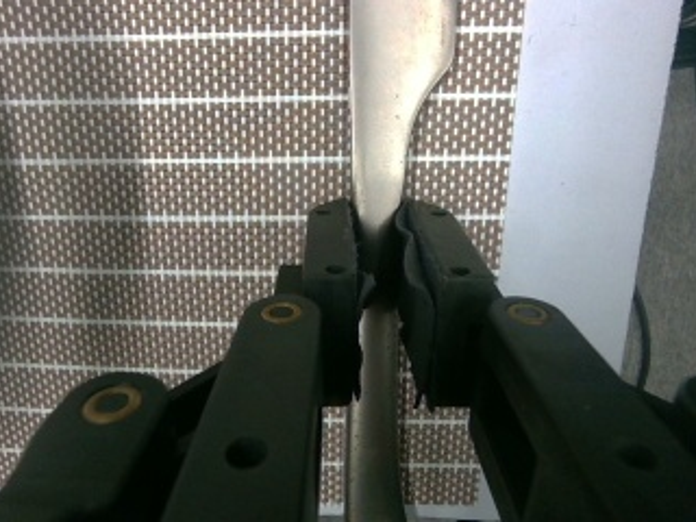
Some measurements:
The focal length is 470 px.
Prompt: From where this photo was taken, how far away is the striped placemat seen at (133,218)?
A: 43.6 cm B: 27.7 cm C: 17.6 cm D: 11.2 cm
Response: D

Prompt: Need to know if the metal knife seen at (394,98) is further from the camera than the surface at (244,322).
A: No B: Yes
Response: B

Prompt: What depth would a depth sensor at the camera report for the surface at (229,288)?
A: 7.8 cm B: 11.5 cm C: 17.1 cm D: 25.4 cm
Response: B

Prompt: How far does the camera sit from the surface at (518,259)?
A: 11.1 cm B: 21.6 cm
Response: A

